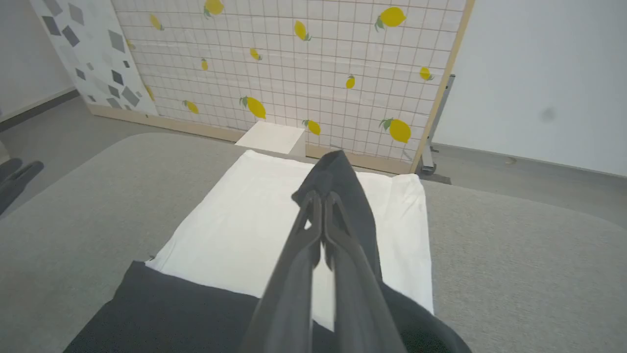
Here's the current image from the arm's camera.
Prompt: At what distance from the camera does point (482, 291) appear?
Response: approximately 28.0 cm

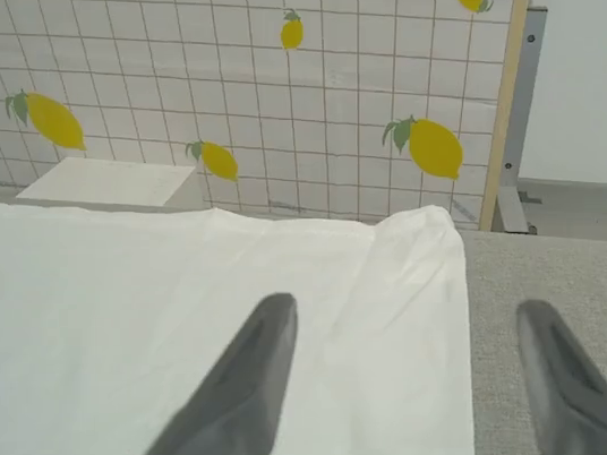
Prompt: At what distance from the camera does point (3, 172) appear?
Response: approximately 101.9 cm

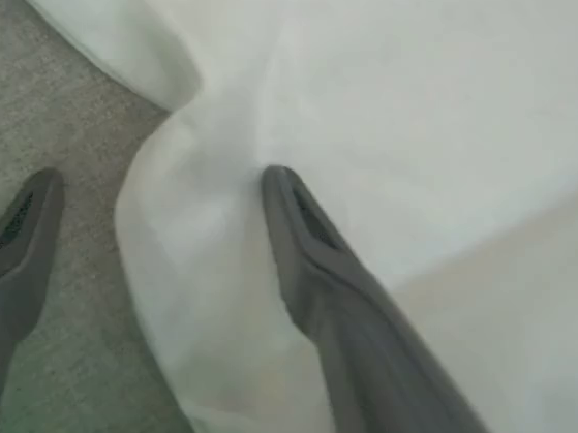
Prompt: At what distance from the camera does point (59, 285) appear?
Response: approximately 9.0 cm

